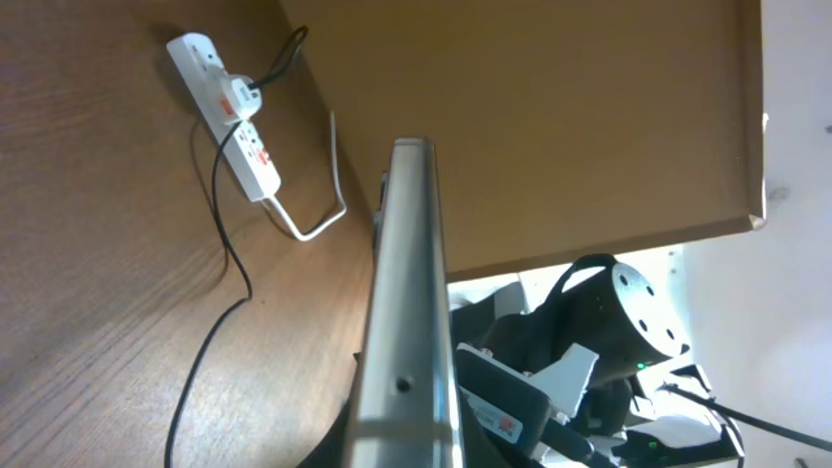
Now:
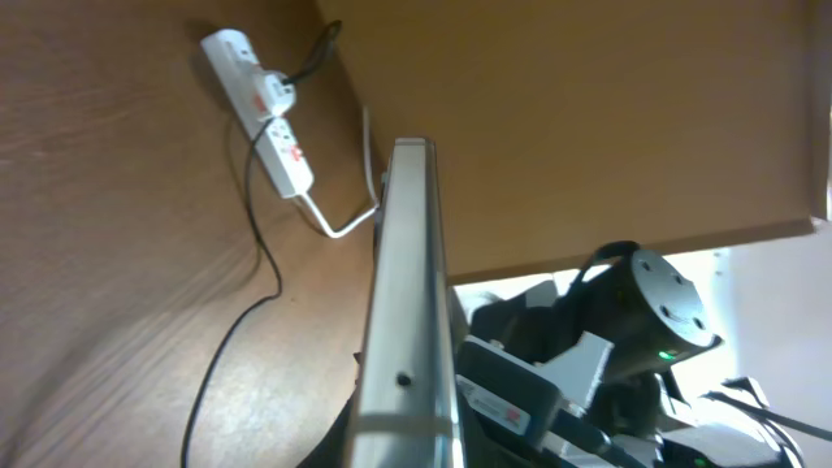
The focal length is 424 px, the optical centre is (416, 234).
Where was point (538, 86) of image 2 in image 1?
[500, 93]
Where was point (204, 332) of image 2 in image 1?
[172, 334]
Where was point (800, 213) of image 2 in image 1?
[740, 212]
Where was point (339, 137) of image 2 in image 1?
[307, 141]
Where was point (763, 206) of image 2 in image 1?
[708, 206]
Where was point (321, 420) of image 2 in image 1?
[293, 421]
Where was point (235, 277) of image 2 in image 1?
[204, 280]
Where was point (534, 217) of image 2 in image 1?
[499, 219]
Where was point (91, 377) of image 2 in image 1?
[56, 380]
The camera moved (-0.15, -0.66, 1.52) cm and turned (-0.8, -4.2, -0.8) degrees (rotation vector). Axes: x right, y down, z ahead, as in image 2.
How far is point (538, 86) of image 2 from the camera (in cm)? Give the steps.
Same point in image 1: (500, 93)
Lens distortion: small
Without the rotation = (500, 93) rotated by (0.8, 4.2, 0.8) degrees = (535, 85)
Disparity in x = 535 - 538 = -3 px, too small to triangulate
Depth ≈ 79.2 cm
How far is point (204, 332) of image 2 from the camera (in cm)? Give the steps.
Same point in image 1: (172, 334)
Lens distortion: small
Without the rotation = (172, 334) rotated by (0.8, 4.2, 0.8) degrees = (211, 321)
Disparity in y = 321 - 332 = -11 px
Pixels from centre = 321 - 234 = 87 px
Depth = (focal length × move down - pixels from centre × move ahead) / disparity = (424 × (-0.66) - 87 × 1.52) / (-11) = (-279.84 - 132.24) / (-11) = -412.08 / (-11) = 37.5 cm
